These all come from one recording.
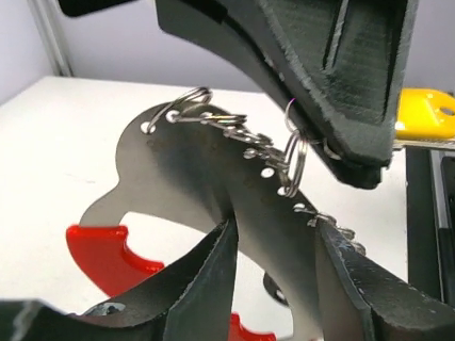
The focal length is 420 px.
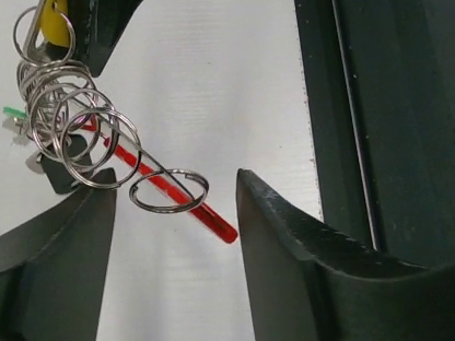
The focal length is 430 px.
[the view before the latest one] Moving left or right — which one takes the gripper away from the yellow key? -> left
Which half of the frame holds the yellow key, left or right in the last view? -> left
